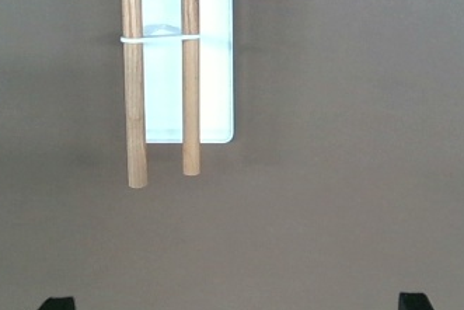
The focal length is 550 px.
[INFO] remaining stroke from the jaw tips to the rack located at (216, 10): 37.6 centimetres
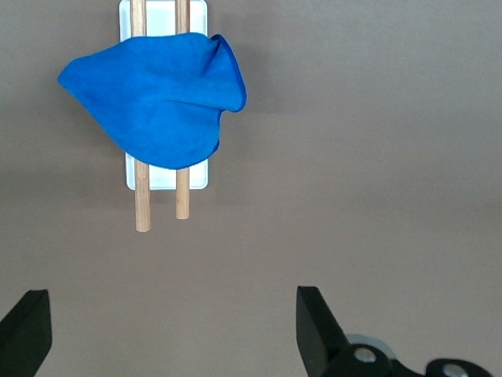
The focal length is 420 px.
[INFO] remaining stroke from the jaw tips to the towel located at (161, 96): 21.7 centimetres
